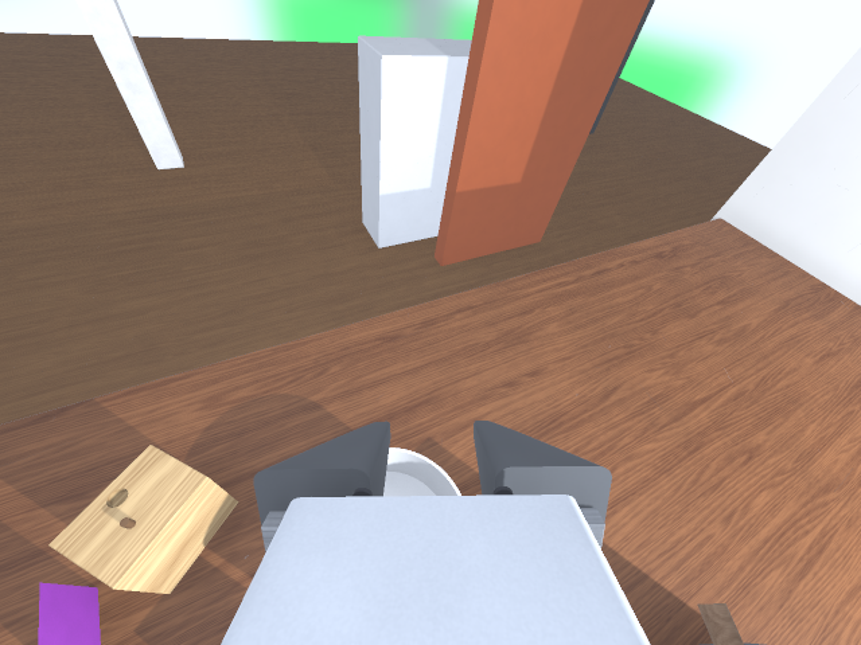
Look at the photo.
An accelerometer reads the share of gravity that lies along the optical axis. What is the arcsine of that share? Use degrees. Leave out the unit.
50

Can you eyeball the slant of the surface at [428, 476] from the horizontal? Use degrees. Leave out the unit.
87

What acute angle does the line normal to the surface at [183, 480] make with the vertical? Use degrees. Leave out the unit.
0

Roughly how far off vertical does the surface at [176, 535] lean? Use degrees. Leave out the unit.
0

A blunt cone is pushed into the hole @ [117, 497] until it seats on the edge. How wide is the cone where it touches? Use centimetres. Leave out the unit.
1.1

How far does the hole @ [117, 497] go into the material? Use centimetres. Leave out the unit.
0.7

